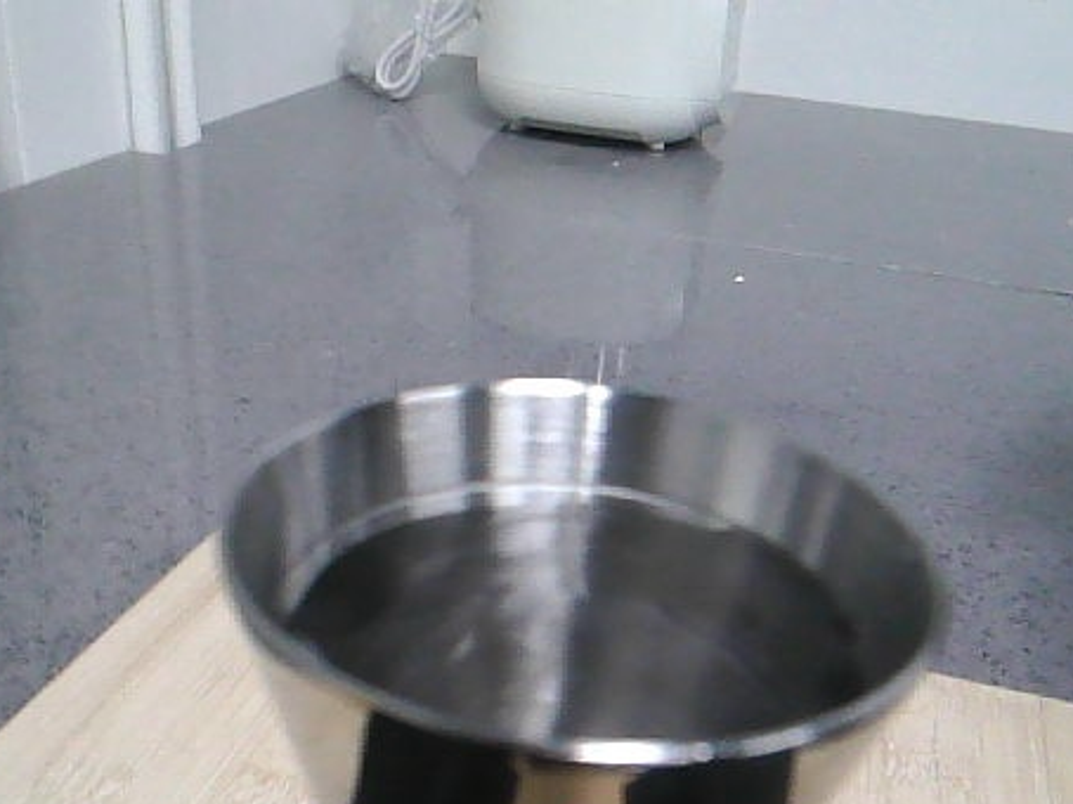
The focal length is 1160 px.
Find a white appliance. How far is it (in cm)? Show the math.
Location: (613, 69)
Edge pixels: (478, 74), (733, 74)
Size in pixels = 733 - 478 = 255 px
Real size ~ 20.5 cm
Distance = focal length * real size / size in pixels = 1160 * 20.5 / 255 = 93.3 cm
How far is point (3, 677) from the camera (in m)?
0.311
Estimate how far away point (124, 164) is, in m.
0.771
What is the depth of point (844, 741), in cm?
6.1
